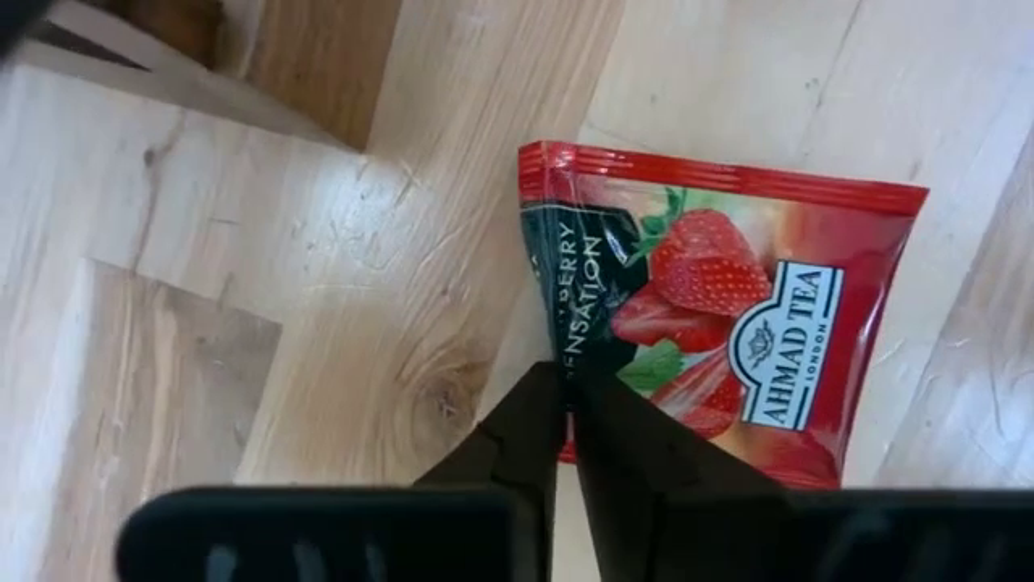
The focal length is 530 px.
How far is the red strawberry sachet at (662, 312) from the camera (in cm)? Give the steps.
Actual size ≈ 6.1 cm
Edge pixels: (545, 297), (872, 339)
Size in the image = √((872 − 545)² + (339 − 297)²) = 330 px
Distance = focal length × actual size ÷ size in the image = 530 × 6.1 ÷ 330 = 9.8 cm
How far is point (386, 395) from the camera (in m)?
0.101
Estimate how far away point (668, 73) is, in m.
0.094
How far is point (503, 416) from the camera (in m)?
0.079
